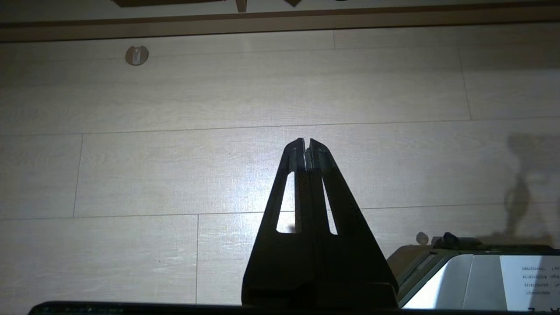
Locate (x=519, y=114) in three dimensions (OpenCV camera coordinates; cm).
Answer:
(55.9, -10.6, 65.6)

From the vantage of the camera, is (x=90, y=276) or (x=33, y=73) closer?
(x=90, y=276)

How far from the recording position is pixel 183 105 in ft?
2.244

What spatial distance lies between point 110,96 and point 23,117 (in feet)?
0.717

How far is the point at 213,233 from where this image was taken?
623 mm

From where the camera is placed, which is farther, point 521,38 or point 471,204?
point 521,38

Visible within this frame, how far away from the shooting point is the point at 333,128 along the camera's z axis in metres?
0.663

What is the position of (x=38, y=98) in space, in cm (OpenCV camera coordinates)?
(-59.7, -15.2, 70.0)

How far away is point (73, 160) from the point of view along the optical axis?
2.185 ft

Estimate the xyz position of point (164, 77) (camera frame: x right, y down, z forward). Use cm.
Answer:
(-28.4, -20.4, 69.9)

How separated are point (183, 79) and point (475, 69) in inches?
27.96

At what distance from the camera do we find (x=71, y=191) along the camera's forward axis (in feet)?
2.138

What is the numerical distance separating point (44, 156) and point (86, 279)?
309 mm

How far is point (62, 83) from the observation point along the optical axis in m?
0.705

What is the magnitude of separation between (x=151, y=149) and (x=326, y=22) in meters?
0.516

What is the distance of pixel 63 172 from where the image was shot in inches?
26.05

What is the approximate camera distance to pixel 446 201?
623mm

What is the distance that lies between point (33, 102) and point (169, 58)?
350 mm

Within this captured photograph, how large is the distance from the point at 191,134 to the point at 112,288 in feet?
1.228

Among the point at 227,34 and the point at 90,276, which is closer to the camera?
the point at 90,276

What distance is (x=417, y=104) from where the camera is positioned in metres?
0.668
